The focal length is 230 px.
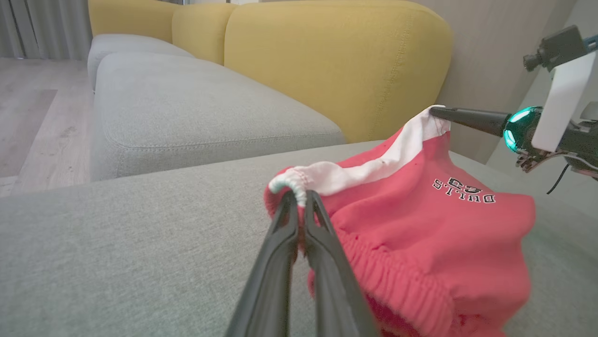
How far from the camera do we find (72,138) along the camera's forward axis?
0.986 metres

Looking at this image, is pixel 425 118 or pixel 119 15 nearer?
pixel 425 118

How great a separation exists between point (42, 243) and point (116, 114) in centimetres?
38.4

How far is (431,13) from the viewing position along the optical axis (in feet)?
1.962

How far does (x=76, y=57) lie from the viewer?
2381 mm

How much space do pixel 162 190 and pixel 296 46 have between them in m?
0.807

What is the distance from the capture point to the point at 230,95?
59.6 centimetres

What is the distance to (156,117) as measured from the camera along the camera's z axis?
1.405 feet

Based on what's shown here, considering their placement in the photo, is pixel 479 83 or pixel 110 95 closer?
pixel 110 95

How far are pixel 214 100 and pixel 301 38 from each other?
1.520 feet

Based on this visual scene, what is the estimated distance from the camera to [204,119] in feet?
1.500

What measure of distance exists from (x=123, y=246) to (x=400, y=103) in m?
0.687

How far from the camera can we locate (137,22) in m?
1.981

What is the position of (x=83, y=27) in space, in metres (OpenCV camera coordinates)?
(-2.234, -1.463, 2.325)

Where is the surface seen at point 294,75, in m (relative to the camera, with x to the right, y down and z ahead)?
(-0.015, -0.344, 0.876)

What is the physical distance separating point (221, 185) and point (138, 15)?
2.547 metres

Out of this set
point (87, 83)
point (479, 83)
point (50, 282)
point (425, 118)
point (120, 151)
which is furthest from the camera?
point (87, 83)

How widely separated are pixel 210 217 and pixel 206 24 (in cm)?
168.7

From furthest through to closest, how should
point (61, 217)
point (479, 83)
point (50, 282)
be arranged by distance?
point (479, 83) > point (61, 217) > point (50, 282)

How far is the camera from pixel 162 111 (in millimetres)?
447

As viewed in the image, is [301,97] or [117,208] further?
[301,97]

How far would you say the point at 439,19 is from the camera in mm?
625

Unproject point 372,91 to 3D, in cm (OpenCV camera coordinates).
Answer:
(20.2, -21.1, 64.1)
